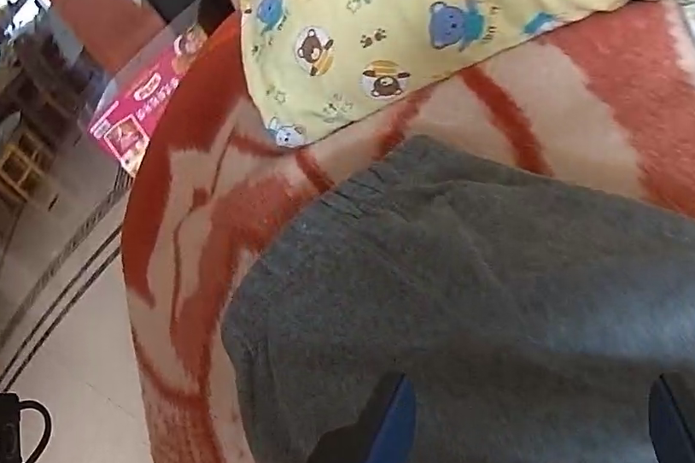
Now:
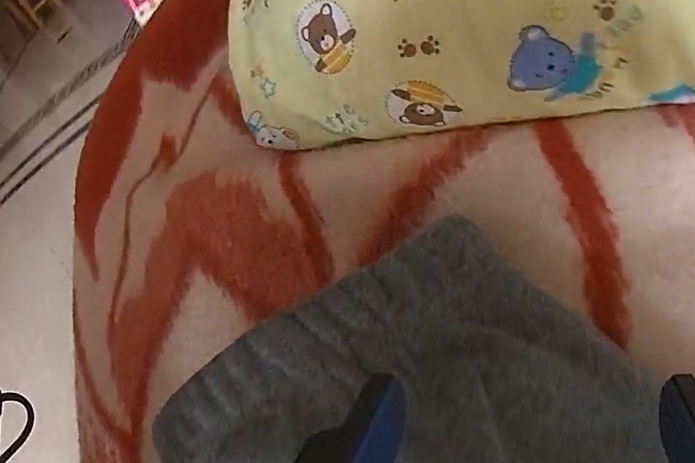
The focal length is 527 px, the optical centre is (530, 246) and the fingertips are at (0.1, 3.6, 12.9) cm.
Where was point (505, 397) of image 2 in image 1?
[466, 208]
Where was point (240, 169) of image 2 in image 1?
[265, 171]
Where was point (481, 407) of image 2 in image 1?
[452, 218]
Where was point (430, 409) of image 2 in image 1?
[418, 226]
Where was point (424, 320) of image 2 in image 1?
[407, 187]
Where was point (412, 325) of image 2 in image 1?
[400, 191]
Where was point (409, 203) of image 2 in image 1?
[387, 144]
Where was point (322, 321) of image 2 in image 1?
[340, 200]
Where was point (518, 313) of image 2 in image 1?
[469, 170]
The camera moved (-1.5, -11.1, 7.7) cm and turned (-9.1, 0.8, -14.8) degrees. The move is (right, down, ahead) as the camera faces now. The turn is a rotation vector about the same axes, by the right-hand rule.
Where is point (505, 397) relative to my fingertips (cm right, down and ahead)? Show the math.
Match in image 1: (466, 208)
Lens distortion: small
Without the rotation = (466, 208) rotated by (9.1, -0.8, 14.8) degrees = (480, 106)
Disparity in y = 106 - 397 = -291 px
Pixels from centre = 106 - 246 = -140 px
Depth = (focal length × move down - pixels from centre × move ahead) / disparity = (527 × (-11.1) - (-140) × 7.7) / (-291) = (-5849.7 - (-1078)) / (-291) = -4771.7 / (-291) = 16.4 cm
Right of the camera ≈ -0.8 cm
Down from the camera ≈ 4.9 cm
Offset = (right, down, depth) - fingertips = (-0.8, 4.9, 16.4) - (0.1, 3.6, 12.9) = (-0.9, 1.3, 3.5) cm
Would the fingertips close on that exact spot? no
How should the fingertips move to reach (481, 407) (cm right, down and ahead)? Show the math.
Match in image 1: (452, 218)
Lens distortion: small
Without the rotation = (452, 218) rotated by (9.1, -0.8, 14.8) degrees = (464, 113)
Disparity in y = 113 - 407 = -294 px
Pixels from centre = 113 - 246 = -133 px
Depth = (focal length × move down - pixels from centre × move ahead) / disparity = (527 × (-11.1) - (-133) × 7.7) / (-294) = (-5849.7 - (-1024.1)) / (-294) = -4825.6 / (-294) = 16.4 cm
Right of the camera ≈ -1.6 cm
Down from the camera ≈ 5.2 cm
Offset = (right, down, depth) - fingertips = (-1.6, 5.2, 16.4) - (0.1, 3.6, 12.9) = (-1.7, 1.6, 3.5) cm
Would the fingertips close on that exact spot? no
